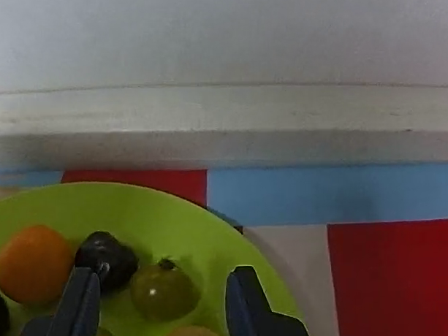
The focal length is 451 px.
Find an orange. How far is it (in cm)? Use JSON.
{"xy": [33, 264], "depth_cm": 19.7}
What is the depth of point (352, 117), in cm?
23.3
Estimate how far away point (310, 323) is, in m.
0.20
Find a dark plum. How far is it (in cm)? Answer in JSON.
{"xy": [108, 261], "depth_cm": 20.4}
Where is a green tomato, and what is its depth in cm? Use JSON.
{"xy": [165, 291], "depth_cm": 19.4}
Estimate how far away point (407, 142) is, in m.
0.23
